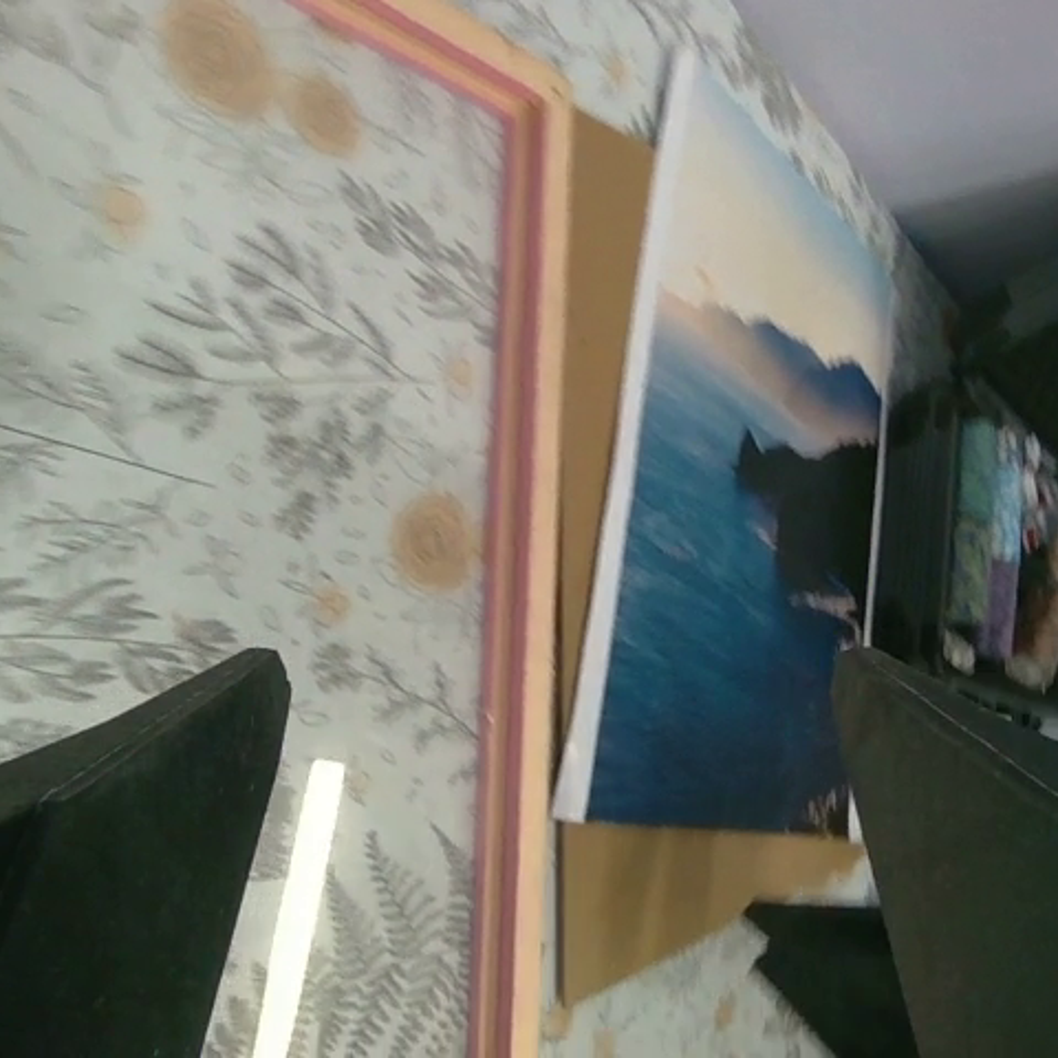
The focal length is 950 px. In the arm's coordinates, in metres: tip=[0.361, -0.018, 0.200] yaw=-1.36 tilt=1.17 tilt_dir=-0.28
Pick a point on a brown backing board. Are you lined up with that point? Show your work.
Brown backing board: pixel (660, 887)
Where the gripper would land, going straight down: (90, 637)
Error right in the image ≈ 0.275 m
Error up in the image ≈ -0.127 m
Image right, in the arm's axes = (cos(yaw), sin(yaw)) = (cos(-1.36), sin(-1.36)) = (0.209, -0.978)
Image up, in the arm's axes = (-sin(yaw), cos(yaw)) = (0.978, 0.209)
Move = error right × image right + error up × image up = 0.275 × (0.209, -0.978) + (-0.127) × (0.978, 0.209) = (-0.067, -0.295) m
New position = tip + move = (0.361, -0.018) + (-0.067, -0.295) = (0.294, -0.313) m
Length of the move = √((-0.067)² + (-0.295)²) = 0.303 m
Lined up (within 0.02 m)? 0.303 ≥ 0.02, so no
